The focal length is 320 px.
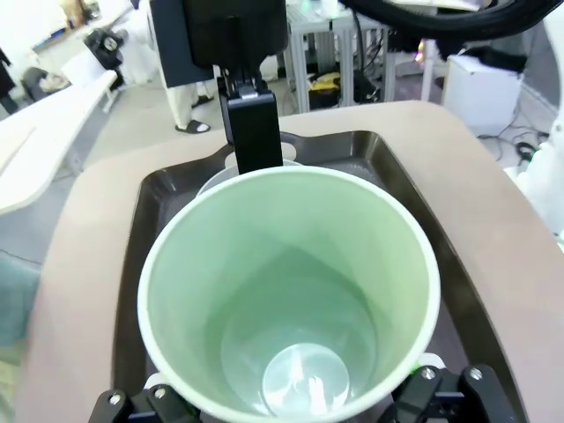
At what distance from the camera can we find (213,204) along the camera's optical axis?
0.405 ft

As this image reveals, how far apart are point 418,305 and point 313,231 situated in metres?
0.057

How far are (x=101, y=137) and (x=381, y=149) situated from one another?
8.471 feet

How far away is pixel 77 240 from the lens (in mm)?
336

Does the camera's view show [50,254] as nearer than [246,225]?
No

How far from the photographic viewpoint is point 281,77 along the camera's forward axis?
255.2 cm

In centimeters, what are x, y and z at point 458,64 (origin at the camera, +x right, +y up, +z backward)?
(105.6, 91.1, -155.1)

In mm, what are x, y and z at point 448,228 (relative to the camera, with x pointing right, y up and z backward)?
(169, -11, -294)

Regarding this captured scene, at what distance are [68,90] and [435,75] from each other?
279.5 centimetres

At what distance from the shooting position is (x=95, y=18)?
256.3 cm

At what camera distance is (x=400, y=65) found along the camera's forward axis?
2.441 m

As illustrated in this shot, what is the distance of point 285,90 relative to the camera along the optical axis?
237.2 centimetres

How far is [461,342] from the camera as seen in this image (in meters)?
0.212

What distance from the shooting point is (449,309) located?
0.232m

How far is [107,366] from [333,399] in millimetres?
199

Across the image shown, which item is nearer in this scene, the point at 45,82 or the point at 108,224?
the point at 108,224

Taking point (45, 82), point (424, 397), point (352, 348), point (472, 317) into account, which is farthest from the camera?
point (45, 82)

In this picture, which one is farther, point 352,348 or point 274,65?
point 274,65

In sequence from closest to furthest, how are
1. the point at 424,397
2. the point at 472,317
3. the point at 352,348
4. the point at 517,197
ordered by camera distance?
the point at 424,397 → the point at 352,348 → the point at 472,317 → the point at 517,197

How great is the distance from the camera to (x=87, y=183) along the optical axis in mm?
411

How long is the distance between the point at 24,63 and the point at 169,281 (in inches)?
182.66

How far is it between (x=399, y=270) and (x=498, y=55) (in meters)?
2.106

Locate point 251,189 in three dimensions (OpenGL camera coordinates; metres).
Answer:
(-0.012, 0.011, -0.128)
